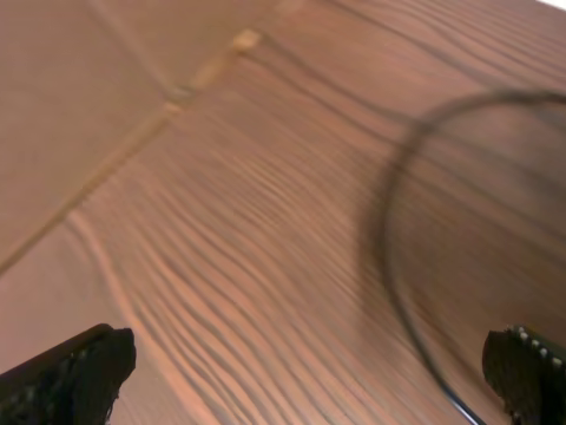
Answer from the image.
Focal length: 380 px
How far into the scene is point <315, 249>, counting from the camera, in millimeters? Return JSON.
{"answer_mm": 237}
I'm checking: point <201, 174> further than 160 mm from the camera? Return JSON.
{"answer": true}
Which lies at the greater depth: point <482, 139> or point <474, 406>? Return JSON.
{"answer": "point <482, 139>"}
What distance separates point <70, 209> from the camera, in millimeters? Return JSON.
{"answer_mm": 303}
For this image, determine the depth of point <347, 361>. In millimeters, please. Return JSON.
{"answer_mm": 205}
